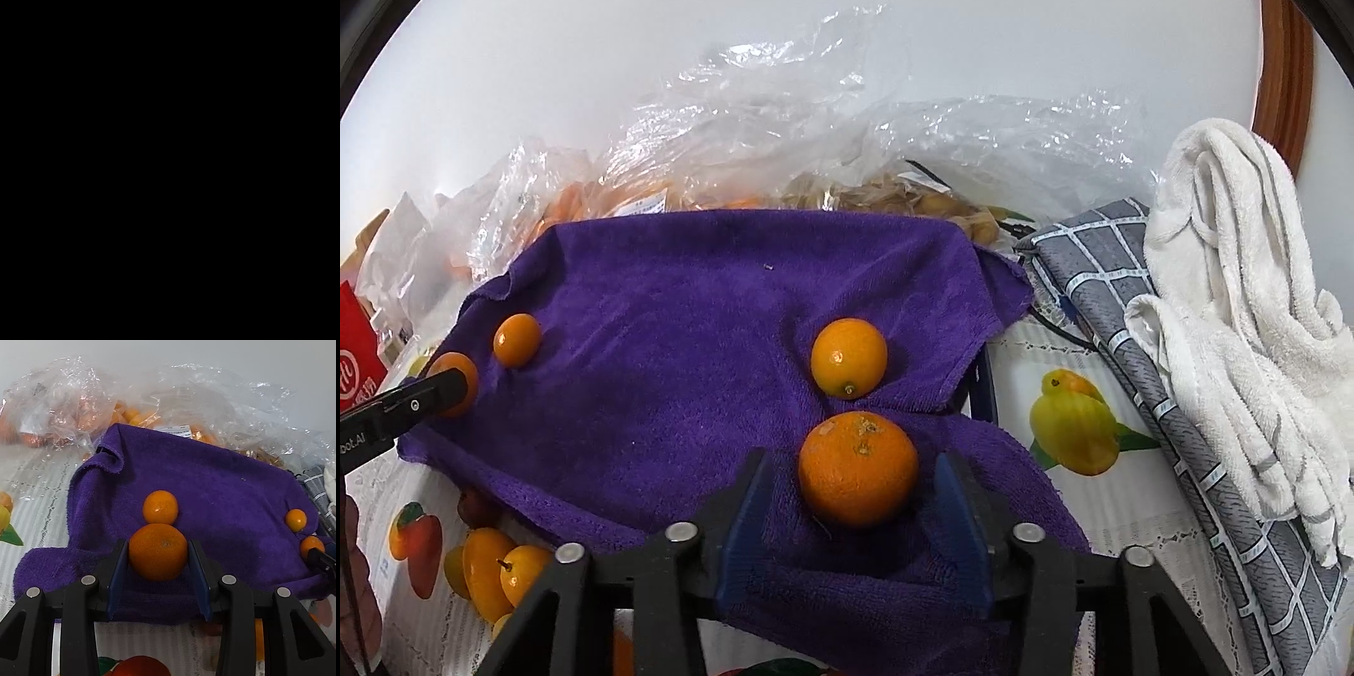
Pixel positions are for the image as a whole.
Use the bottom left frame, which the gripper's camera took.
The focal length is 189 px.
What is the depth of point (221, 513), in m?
0.21
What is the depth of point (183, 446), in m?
0.25
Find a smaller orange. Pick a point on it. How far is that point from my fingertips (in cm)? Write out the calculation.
Where the fingertips would meet: pixel (157, 545), depth ≈ 13.1 cm
Smaller orange: pixel (160, 507), depth ≈ 16.0 cm
Forward = object depth − fingertip depth = 16.0 − 13.1 = 2.9 cm
Right of the fingertips ≈ 0.2 cm
Down from the fingertips ≈ -2.5 cm
Distance = √(forward² + right² + down²) = √(2.9² + 0.2² + (-2.5)²) = 3.8 cm
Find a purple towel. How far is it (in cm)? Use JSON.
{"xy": [222, 479], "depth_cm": 26.3}
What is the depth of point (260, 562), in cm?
17.4
